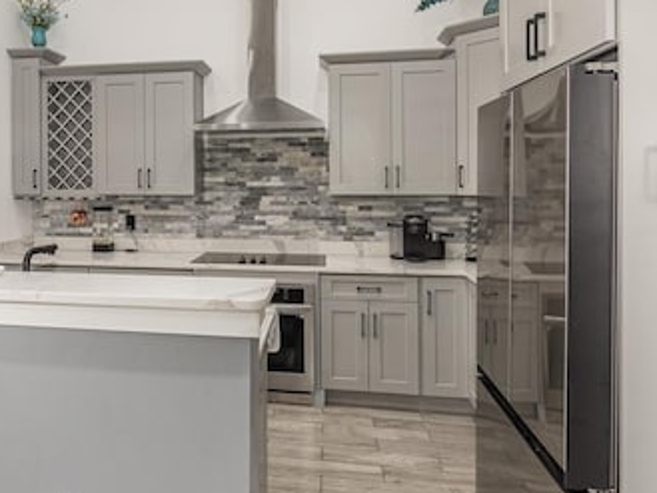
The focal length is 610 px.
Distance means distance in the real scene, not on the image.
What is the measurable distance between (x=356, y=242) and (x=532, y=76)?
8.39ft

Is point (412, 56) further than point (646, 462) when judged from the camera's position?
Yes

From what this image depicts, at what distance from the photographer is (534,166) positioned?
6.08 ft

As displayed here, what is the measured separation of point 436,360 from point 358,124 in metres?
1.58

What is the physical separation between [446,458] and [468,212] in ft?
5.74

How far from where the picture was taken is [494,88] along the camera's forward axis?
3.88m

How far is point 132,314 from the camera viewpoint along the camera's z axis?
5.23 feet

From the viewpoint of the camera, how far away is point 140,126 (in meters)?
4.15

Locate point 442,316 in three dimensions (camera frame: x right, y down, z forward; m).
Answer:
(0.66, 0.42, 3.96)

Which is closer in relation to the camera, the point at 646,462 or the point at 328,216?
the point at 646,462

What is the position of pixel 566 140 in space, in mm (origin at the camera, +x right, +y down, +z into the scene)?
(566, -265, 1633)

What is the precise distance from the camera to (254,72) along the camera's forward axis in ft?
13.8

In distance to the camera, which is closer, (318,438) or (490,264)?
(490,264)

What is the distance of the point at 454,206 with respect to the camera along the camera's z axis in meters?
4.49

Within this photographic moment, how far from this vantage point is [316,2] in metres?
4.43

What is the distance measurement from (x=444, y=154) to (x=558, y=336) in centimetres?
257

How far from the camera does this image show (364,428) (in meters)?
3.73

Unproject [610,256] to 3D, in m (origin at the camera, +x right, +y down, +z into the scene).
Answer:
(0.65, 0.02, 1.61)

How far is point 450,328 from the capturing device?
3.97 metres

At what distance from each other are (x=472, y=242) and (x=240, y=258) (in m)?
1.59

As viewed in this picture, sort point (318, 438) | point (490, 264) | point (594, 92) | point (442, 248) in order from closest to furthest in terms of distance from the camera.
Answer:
1. point (594, 92)
2. point (490, 264)
3. point (318, 438)
4. point (442, 248)

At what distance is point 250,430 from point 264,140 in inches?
123

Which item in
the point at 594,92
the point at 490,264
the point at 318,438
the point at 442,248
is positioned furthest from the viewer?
the point at 442,248
